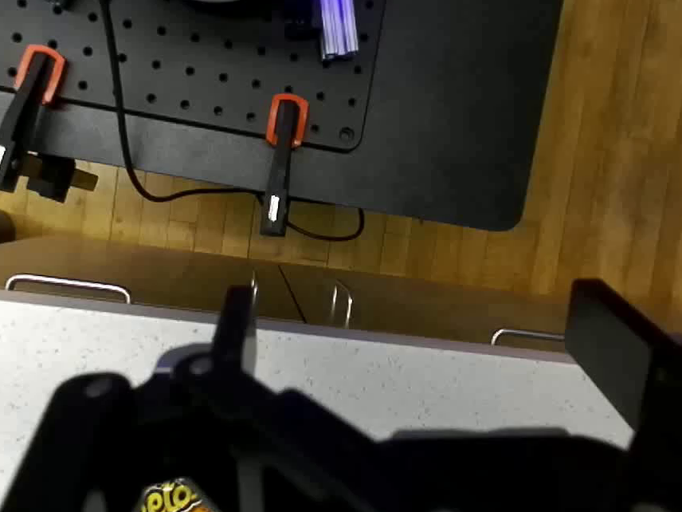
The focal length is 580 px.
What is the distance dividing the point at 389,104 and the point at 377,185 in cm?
6.6

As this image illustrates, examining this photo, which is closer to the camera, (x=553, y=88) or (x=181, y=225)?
(x=181, y=225)

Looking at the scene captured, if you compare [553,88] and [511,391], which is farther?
[553,88]

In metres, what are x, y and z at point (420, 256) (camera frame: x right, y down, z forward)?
(0.191, 0.001, 1.448)

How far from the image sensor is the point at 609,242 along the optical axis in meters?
1.537

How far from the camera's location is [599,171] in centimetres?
151.3

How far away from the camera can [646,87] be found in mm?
1513

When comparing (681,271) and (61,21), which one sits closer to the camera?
(61,21)

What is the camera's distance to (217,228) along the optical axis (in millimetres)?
1356

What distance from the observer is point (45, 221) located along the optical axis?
1289mm

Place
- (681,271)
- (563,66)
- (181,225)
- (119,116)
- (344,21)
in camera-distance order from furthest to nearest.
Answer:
(681,271) > (563,66) > (181,225) > (344,21) > (119,116)

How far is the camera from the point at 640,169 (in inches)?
60.33

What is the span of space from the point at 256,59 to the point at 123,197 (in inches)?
38.01

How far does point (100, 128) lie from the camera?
44.4cm

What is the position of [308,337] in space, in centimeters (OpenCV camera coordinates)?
(-2.3, 5.7, 40.8)

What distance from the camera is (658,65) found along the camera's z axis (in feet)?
4.964

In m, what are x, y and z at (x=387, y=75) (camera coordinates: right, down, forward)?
(0.037, -0.146, 0.473)

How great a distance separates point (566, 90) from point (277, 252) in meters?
0.813

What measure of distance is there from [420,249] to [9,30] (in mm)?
1127

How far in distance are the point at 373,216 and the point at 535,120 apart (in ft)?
3.035

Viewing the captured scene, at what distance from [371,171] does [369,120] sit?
0.135 ft

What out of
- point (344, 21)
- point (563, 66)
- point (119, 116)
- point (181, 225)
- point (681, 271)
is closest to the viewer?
point (119, 116)

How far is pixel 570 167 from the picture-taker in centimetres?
149.8
